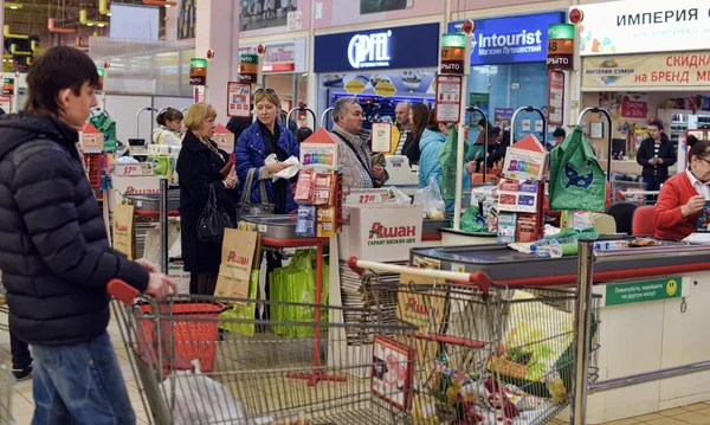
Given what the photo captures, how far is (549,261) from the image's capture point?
16.4 ft

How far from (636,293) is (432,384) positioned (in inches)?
83.1

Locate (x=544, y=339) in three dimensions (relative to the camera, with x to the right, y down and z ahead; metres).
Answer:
(0.75, 0.50, 3.89)

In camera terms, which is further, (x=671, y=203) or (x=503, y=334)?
(x=671, y=203)

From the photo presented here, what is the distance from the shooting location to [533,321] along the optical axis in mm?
3857

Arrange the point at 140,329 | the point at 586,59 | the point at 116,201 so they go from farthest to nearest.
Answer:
the point at 586,59 > the point at 116,201 > the point at 140,329

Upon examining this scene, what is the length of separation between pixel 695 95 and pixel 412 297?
37.2 ft

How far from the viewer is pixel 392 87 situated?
17.7 metres

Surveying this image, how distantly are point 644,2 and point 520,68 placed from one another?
269 centimetres

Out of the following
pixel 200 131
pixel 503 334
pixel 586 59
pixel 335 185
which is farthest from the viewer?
pixel 586 59

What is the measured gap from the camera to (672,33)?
1278cm

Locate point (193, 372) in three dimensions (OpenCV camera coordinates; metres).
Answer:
(-0.49, 0.49, 3.01)

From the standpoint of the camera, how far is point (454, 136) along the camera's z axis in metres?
7.01

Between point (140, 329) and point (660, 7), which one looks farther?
point (660, 7)

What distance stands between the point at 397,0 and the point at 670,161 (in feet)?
21.0

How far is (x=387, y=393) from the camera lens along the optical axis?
3500 mm

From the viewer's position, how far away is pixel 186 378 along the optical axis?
118 inches

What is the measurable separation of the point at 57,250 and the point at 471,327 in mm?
1554

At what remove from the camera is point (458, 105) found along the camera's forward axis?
6.39 meters

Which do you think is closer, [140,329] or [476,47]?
[140,329]

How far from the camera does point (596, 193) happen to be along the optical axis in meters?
5.61

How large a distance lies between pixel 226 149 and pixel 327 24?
10.9 metres

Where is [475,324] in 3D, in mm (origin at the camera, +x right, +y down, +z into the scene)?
(427, 400, 3512)
